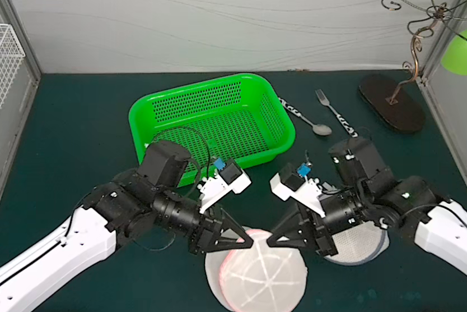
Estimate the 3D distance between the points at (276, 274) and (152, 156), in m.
0.29
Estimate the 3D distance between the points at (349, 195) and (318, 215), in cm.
6.6
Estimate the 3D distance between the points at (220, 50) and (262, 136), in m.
0.29
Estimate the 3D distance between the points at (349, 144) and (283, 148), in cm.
32.9
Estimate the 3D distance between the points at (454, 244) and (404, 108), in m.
0.70
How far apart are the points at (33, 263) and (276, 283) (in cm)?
38.8
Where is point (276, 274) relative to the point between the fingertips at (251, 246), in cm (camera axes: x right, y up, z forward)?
4.2, -5.0, 0.9
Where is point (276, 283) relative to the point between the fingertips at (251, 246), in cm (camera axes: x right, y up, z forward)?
4.2, -6.4, 1.0
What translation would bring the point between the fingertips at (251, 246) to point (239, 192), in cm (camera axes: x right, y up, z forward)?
-2.1, 9.3, -2.9
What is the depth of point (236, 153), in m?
1.05
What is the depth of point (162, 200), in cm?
62.6
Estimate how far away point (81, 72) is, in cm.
125.8
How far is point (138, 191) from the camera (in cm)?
60.5
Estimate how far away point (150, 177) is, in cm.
59.6
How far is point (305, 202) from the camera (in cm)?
62.6
